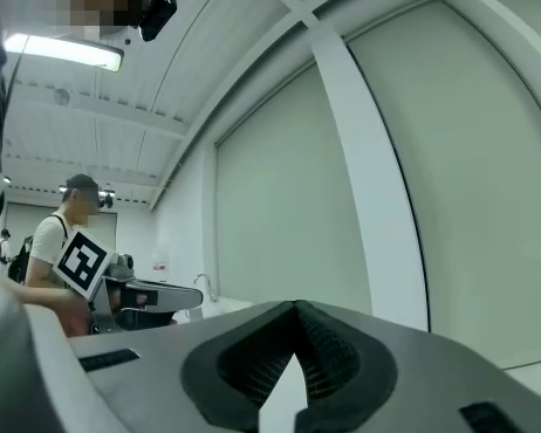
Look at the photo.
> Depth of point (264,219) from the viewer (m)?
1.33
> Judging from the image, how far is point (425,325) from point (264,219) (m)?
1.15
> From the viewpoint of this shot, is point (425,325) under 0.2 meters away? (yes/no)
no
